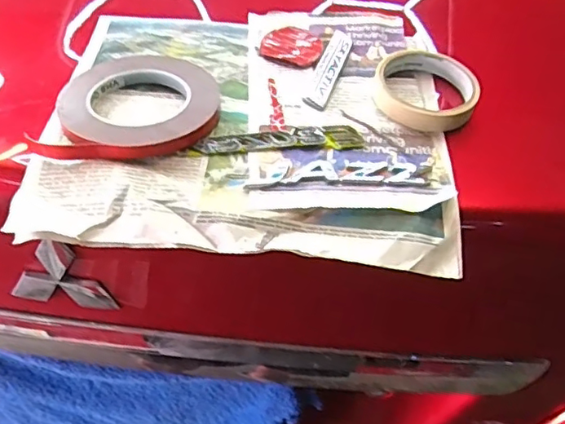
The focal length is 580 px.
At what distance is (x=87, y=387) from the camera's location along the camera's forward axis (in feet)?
2.023

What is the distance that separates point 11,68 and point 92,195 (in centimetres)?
29.0

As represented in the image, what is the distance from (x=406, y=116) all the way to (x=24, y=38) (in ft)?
1.320

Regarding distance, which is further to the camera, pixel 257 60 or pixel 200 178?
pixel 257 60

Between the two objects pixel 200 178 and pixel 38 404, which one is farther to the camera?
pixel 38 404

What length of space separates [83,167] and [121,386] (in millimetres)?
289

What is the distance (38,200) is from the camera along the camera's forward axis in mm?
406

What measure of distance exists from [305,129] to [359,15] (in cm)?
19.1

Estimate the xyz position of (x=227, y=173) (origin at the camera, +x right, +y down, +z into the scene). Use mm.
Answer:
(-41, -29, 431)

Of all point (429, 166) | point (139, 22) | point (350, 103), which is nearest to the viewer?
point (429, 166)

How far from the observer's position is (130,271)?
2.311 feet

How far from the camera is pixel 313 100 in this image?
0.499 meters

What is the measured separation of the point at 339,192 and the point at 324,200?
13mm

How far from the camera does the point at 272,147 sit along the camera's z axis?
0.449 metres

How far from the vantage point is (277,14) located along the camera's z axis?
582 millimetres

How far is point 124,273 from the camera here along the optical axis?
2.293 ft

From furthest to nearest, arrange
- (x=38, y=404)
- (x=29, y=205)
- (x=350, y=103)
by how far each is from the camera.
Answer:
(x=38, y=404) > (x=350, y=103) > (x=29, y=205)

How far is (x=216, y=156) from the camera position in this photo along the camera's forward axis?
0.443m

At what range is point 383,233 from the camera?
40.8 cm

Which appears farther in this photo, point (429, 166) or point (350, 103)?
point (350, 103)

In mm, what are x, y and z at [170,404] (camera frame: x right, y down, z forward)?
(-118, 203, 611)

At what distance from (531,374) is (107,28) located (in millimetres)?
511

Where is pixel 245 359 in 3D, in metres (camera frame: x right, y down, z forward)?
(-0.033, 0.131, 0.513)
